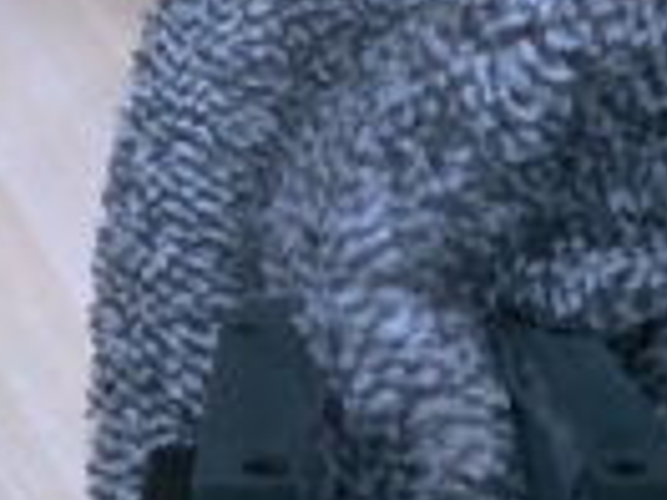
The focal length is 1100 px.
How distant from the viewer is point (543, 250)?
0.305 ft

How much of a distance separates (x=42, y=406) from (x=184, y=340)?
45 millimetres

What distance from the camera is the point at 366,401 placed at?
0.279 feet

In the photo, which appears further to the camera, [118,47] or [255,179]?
[118,47]

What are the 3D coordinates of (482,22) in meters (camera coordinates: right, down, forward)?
(0.012, -0.019, 0.094)

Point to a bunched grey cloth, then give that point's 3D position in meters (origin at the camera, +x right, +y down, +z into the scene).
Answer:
[644,154], at (0.025, -0.008, 0.091)

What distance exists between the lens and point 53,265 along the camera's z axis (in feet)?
0.483

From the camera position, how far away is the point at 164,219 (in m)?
0.106

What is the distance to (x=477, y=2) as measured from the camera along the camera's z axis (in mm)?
96

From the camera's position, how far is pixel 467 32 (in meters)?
0.095

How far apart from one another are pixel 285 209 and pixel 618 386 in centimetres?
3.4

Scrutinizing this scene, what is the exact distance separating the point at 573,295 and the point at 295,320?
23mm

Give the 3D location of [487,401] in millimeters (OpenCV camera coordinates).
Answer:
(12, 12, 83)

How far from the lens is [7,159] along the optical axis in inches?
6.18

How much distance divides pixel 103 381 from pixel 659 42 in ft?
0.193

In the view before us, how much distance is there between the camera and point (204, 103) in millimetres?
109

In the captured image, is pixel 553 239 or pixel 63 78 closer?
pixel 553 239
